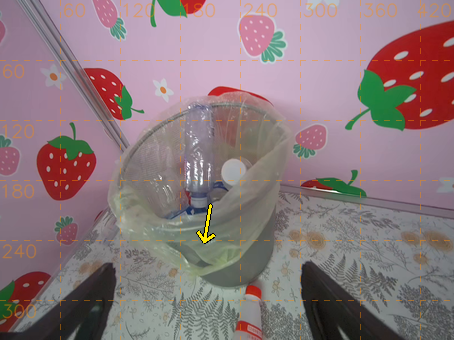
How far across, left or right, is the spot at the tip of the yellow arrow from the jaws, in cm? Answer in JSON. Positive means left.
{"left_cm": 0.2}
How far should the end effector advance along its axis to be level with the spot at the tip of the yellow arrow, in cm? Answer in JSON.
{"value_cm": 9.4}
